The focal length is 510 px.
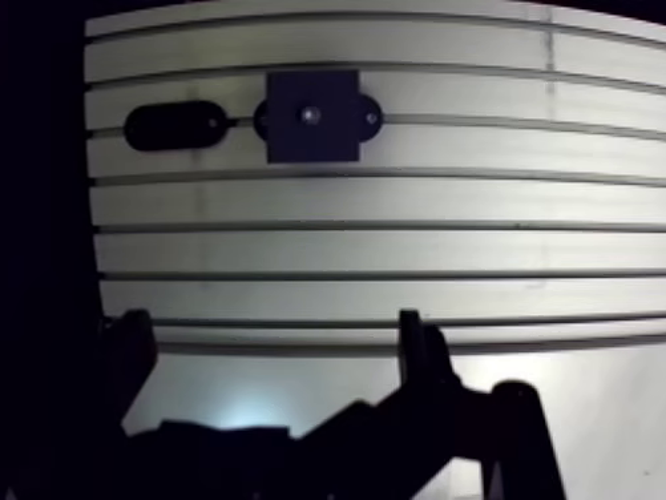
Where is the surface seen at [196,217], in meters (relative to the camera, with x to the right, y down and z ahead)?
(-0.135, -0.032, 0.490)

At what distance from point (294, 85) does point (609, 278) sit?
37.2 cm

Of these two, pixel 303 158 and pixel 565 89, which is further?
pixel 565 89

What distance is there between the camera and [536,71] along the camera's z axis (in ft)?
1.47

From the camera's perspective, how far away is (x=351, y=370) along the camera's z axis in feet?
1.65

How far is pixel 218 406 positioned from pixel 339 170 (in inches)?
10.91

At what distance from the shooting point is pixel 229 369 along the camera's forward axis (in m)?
0.51

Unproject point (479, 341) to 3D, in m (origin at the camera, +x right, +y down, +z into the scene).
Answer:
(0.149, 0.093, 0.502)

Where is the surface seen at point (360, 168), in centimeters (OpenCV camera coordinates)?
(2.6, -7.7, 47.6)

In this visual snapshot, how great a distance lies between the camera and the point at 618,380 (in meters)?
0.49

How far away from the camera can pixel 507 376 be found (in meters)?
0.50

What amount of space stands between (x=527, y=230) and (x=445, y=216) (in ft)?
0.28

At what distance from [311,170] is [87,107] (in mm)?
247

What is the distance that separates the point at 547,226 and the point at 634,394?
23.3cm

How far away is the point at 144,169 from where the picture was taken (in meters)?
0.48

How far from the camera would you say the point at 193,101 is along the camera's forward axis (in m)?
0.46

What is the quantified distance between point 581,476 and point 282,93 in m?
0.54

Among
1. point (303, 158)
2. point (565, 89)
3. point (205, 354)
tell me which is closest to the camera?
point (303, 158)

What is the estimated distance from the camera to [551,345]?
1.635ft

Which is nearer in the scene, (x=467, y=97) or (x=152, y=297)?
(x=467, y=97)

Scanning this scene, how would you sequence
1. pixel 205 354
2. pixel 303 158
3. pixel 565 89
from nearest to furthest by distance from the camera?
pixel 303 158
pixel 565 89
pixel 205 354

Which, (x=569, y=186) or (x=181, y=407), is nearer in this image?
(x=569, y=186)

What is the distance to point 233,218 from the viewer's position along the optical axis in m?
0.49
